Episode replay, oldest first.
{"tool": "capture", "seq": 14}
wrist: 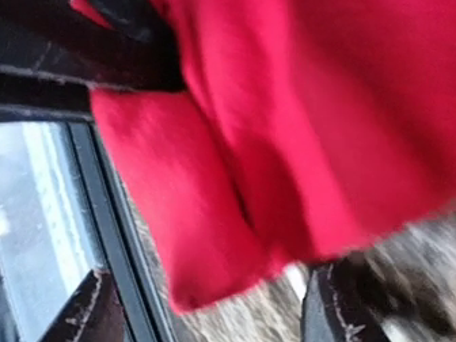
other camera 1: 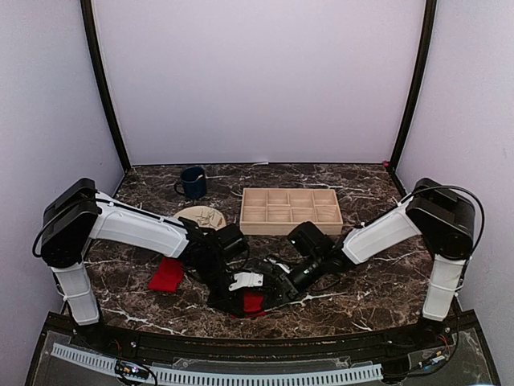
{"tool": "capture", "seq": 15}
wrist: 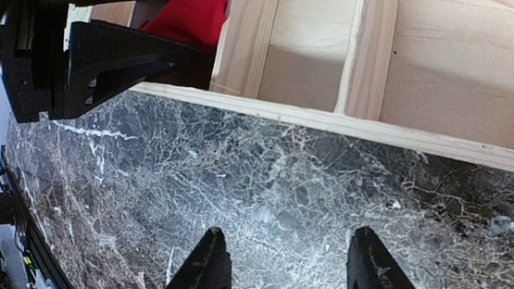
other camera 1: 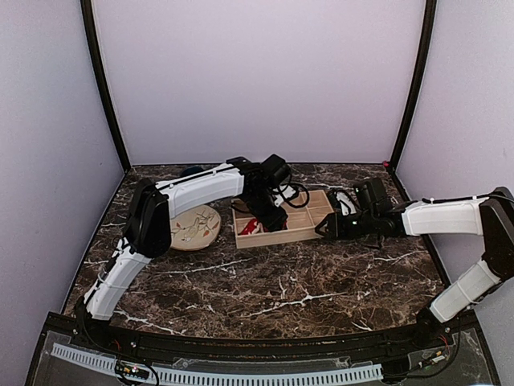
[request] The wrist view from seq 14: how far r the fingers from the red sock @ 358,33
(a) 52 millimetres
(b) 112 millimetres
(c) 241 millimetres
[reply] (a)
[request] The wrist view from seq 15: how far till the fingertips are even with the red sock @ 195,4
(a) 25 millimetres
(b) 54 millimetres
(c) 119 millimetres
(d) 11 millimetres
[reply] (c)
